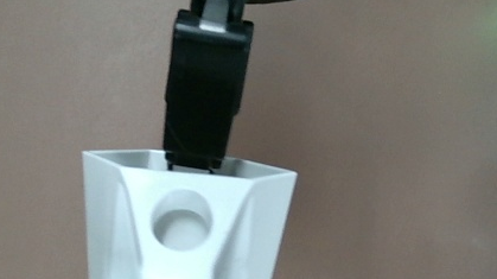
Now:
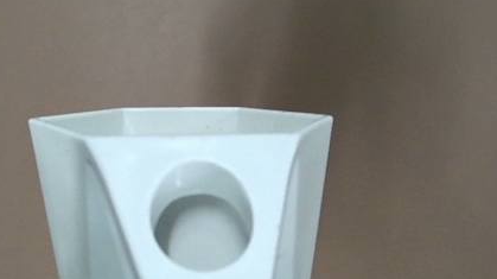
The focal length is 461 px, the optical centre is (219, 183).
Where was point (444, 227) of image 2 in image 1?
out of view
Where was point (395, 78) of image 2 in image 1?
[308, 174]
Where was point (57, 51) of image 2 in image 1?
[0, 149]
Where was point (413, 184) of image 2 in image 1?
[326, 270]
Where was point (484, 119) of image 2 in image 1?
[389, 210]
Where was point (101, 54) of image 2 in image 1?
[40, 151]
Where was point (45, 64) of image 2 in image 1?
out of view
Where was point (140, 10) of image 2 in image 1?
[77, 112]
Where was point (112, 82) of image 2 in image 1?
[49, 177]
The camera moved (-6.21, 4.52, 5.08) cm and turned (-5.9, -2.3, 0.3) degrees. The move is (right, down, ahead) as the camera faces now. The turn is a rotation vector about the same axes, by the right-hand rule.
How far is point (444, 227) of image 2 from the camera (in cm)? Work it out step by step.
In image 1: out of view, so can't triangulate
Depth by eye ≈ 50.4 cm
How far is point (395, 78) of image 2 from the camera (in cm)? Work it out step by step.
In image 1: (308, 174)
Lens distortion: small
Without the rotation = (308, 174) rotated by (5.9, 2.3, -0.3) degrees = (328, 125)
Disparity in x = 328 − 395 = -67 px
Pixels from centre = 328 − 219 = 109 px
Depth = (focal length × move right − pixels from centre × move ahead) / disparity = (461 × (-6.21) − 109 × 5.08) / (-67) = (-2862.81 − 553.72) / (-67) = -3416.53 / (-67) = 51.0 cm
